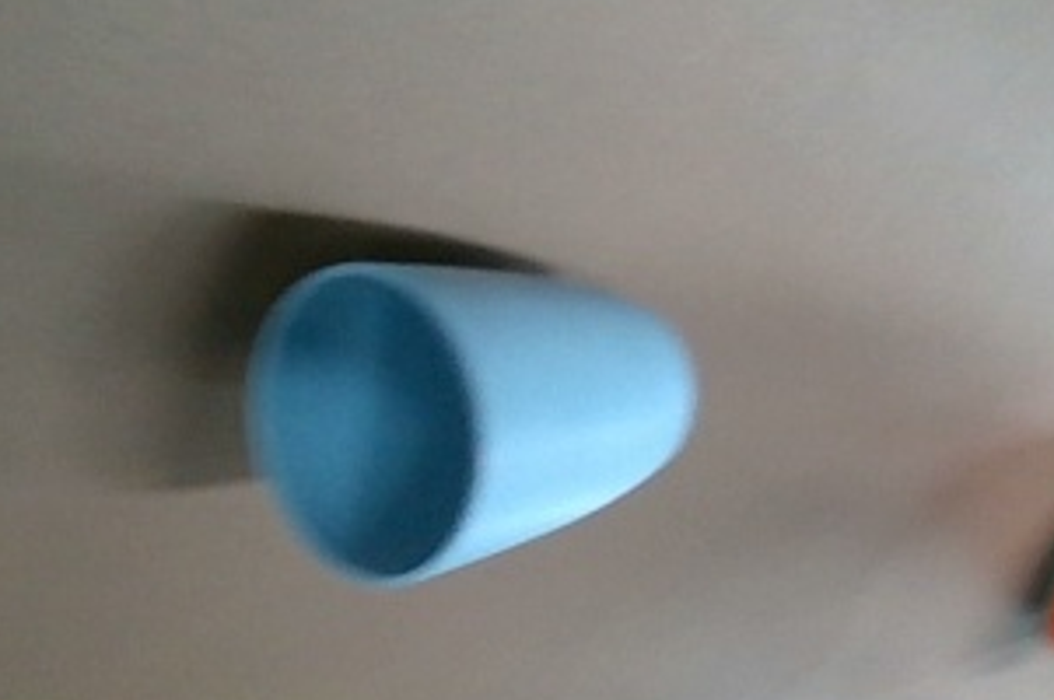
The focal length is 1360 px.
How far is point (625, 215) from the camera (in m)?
0.402
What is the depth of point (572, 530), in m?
0.483
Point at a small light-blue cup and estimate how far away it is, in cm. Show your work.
Location: (369, 404)
Endpoints: (470, 271), (470, 561)
Apparent span = 561 − 271 = 290 px
Physical span ≈ 6.9 cm
Depth = focal length × physical span / apparent span = 1360 × 6.9 / 290 = 32.4 cm
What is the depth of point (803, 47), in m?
0.415
